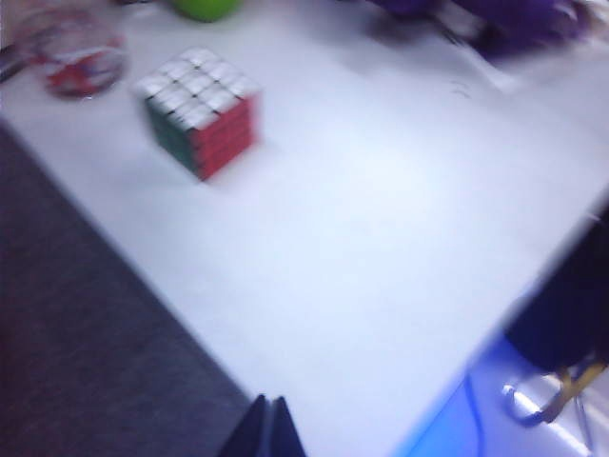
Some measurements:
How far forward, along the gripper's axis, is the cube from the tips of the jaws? The cube is 212 mm ahead.
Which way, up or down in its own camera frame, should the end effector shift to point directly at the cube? Move up in the image.
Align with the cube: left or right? Left, as far as I can tell.
